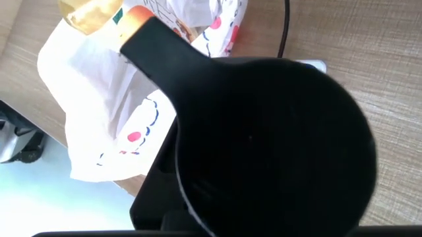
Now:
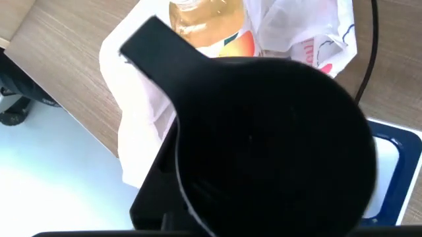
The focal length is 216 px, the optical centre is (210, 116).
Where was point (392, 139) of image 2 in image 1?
hidden
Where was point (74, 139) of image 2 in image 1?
hidden
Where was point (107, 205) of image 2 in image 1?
[126, 221]
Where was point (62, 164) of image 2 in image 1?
[79, 190]
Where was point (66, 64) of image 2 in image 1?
[38, 88]
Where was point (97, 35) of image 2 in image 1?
hidden
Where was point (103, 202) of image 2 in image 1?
[123, 219]
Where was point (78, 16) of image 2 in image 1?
[43, 42]
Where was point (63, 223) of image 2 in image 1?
out of view
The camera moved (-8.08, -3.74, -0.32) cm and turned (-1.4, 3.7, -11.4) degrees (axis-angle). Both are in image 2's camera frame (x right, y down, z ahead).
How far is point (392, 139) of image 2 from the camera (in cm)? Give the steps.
Same point in image 1: hidden, so can't triangulate
Estimated depth: about 22.0 cm
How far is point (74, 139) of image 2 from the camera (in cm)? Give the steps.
Same point in image 1: hidden, so can't triangulate
Estimated depth: about 134.8 cm
